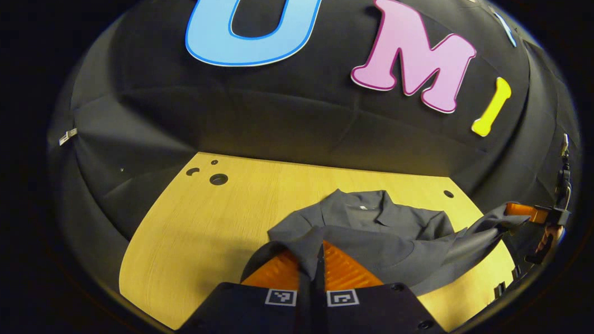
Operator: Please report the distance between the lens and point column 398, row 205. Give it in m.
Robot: 0.447 metres
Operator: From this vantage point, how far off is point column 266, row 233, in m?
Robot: 0.356 metres
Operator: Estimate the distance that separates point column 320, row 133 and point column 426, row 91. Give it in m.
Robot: 0.334 metres
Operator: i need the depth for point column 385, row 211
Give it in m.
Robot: 0.427 metres
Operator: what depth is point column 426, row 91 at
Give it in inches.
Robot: 13.8 inches
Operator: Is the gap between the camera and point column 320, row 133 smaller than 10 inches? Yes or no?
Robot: no
